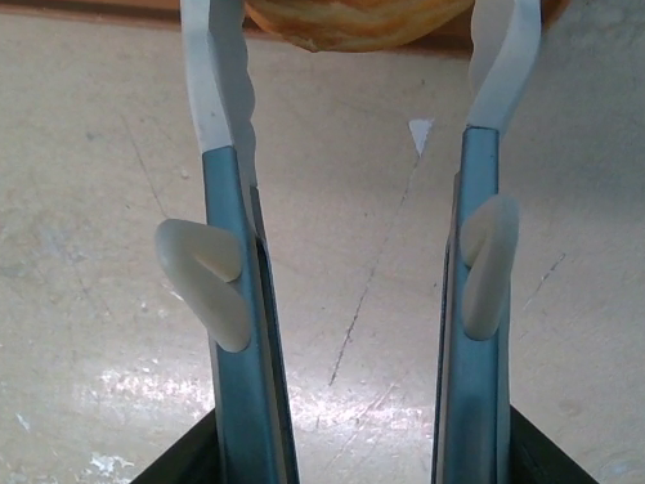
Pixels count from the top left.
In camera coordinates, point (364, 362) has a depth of 20.9 cm.
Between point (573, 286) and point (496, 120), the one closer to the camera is point (496, 120).
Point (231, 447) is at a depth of 7.8 cm.
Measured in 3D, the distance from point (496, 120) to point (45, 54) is 20.1 cm.
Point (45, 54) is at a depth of 21.7 cm.
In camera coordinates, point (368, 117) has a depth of 20.0 cm.
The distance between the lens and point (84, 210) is 22.1 cm.
